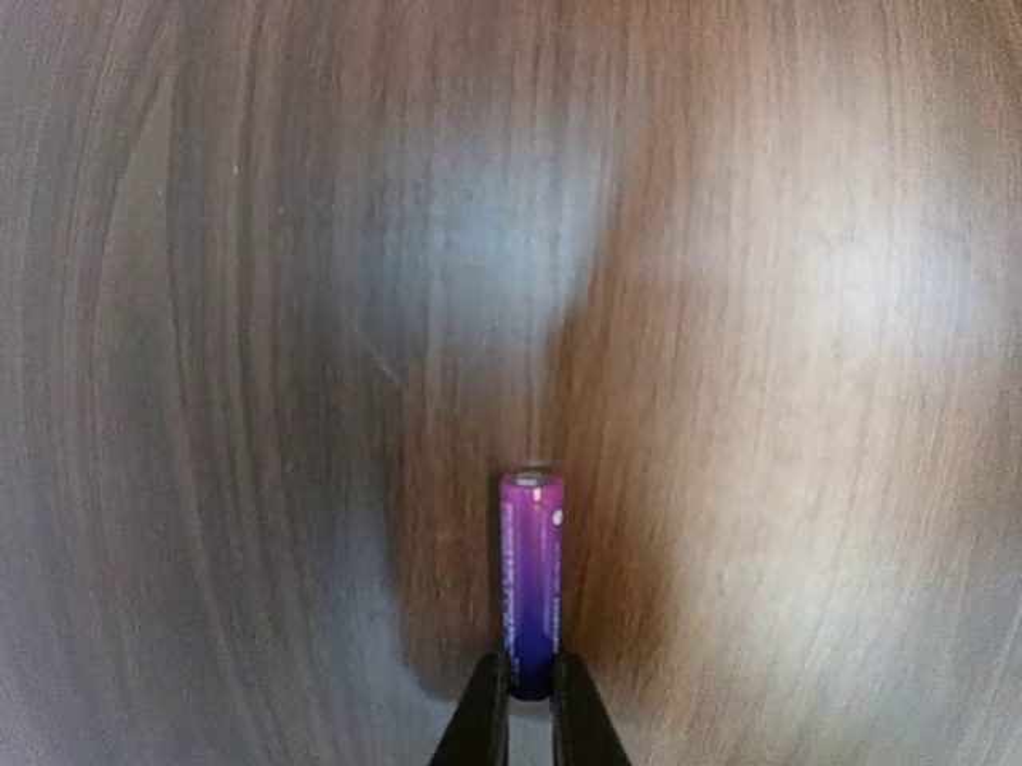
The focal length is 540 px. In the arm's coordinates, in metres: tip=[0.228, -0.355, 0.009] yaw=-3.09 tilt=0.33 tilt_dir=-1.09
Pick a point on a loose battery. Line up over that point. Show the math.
Loose battery: pixel (530, 559)
Going straight down, the gripper lands at: (530, 677)
Gap right in the picture ≈ -0.001 m
Gap up in the picture ≈ 0.027 m
Picture right, in the arm's axes = (cos(yaw), sin(yaw)) = (cos(-3.09), sin(-3.09)) = (-0.999, -0.052)
Picture up, in the arm's axes = (-sin(yaw), cos(yaw)) = (0.052, -0.999)
Move = gap right * picture right + gap up * picture up = -0.001 * (-0.999, -0.052) + 0.027 * (0.052, -0.999) = (0.002, -0.027) m
New position = tip + move = (0.228, -0.355) + (0.002, -0.027) = (0.230, -0.382) m
Length of the move = sqrt(0.002^2 + (-0.027)^2) = 0.027 m
Lined up already (within 0.02 m)? 0.027 >= 0.02, so no
